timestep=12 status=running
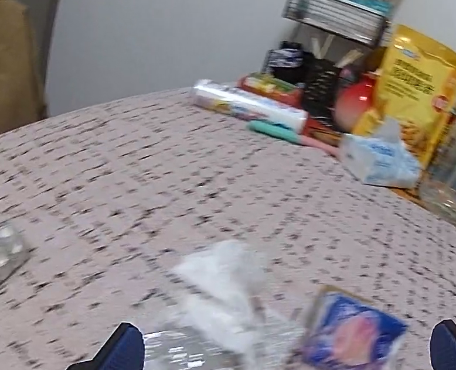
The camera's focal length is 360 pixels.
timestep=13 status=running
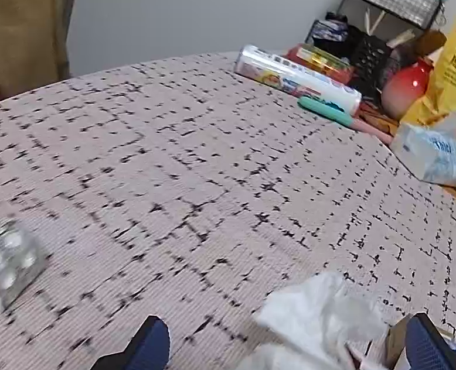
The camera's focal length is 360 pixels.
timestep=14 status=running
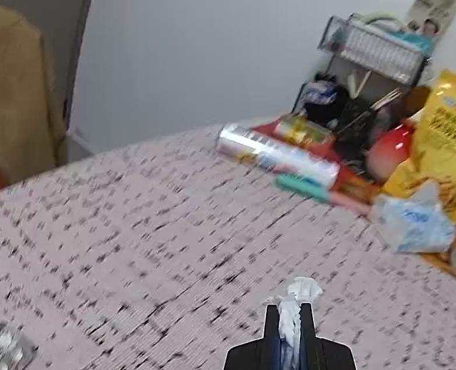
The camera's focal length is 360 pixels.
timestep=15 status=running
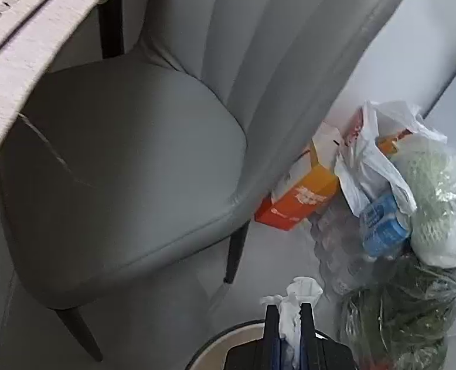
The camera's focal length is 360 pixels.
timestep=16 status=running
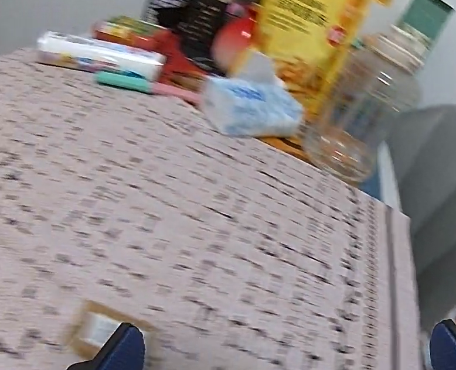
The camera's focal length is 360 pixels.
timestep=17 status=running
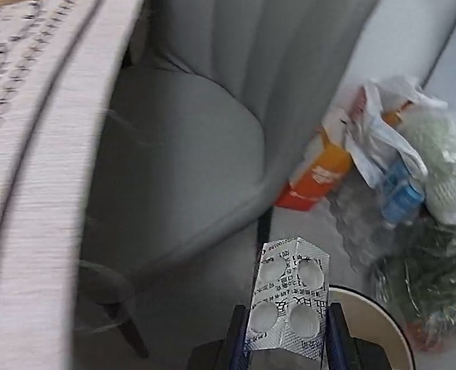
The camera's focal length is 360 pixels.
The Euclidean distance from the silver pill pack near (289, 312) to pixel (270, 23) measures 0.538 meters.
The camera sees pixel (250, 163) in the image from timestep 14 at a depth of 0.587 meters.
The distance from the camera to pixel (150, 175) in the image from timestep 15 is 0.501 meters.
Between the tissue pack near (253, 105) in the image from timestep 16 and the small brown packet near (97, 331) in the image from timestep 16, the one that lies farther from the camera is the tissue pack.
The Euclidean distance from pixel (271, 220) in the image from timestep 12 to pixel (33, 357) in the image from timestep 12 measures 0.278 meters.
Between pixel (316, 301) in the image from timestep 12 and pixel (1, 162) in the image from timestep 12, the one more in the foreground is pixel (316, 301) in the image from timestep 12.
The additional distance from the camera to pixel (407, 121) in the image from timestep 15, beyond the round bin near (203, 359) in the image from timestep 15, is 0.349 meters.
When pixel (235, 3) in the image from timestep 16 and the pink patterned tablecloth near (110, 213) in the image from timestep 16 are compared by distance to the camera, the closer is the pink patterned tablecloth near (110, 213) in the image from timestep 16.
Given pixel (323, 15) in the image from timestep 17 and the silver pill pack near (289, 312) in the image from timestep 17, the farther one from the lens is pixel (323, 15) in the image from timestep 17.
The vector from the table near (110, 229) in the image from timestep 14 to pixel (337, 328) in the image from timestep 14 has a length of 0.264 meters.
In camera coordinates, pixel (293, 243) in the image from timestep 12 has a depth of 0.365 meters.
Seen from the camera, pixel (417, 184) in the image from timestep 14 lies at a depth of 0.628 meters.
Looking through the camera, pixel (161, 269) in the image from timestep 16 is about 0.277 meters away.
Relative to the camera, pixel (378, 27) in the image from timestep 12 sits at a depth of 0.790 meters.
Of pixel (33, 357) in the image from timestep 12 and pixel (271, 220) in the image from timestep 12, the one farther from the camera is pixel (271, 220) in the image from timestep 12.
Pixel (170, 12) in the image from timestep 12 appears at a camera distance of 1.228 meters.
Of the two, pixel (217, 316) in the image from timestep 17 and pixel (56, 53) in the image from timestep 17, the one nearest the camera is pixel (56, 53) in the image from timestep 17.
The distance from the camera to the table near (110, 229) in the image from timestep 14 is 0.375 meters.
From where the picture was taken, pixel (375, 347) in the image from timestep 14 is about 0.323 meters away.
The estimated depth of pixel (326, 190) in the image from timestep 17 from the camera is 0.984 meters.
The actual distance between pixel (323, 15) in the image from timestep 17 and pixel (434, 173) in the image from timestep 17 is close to 0.460 meters.
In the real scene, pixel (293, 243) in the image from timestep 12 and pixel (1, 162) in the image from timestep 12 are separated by 0.336 meters, point to point.
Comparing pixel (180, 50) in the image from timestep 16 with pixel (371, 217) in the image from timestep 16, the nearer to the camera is pixel (371, 217) in the image from timestep 16.
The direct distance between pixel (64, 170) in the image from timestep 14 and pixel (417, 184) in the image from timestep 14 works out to 0.609 meters.
